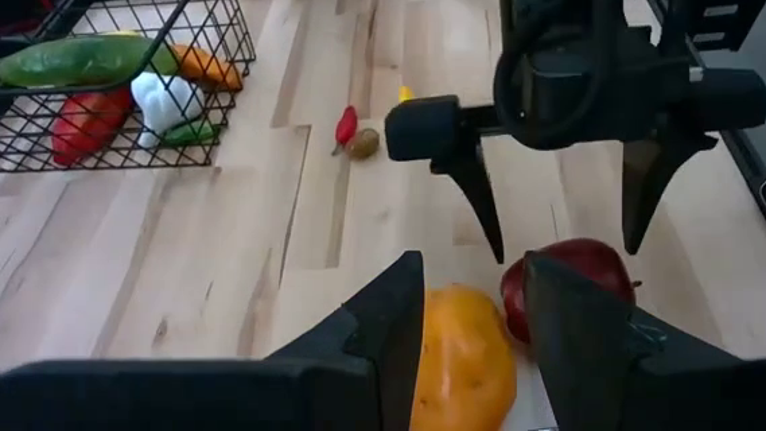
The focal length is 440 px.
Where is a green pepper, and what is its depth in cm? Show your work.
Pixel: (195, 132)
Opposite edges: (165, 137), (220, 127)
Span in pixels = sqrt((220 - 165)**2 + (137 - 127)**2) = 56 px
True span ~ 5.1 cm
Distance = focal length * true span / span in pixels = 440 * 5.1 / 56 = 40.1 cm
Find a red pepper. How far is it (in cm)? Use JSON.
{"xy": [94, 112], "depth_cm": 41.6}
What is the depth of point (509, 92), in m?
0.206
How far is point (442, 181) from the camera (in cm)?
36.8
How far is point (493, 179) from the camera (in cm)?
36.4
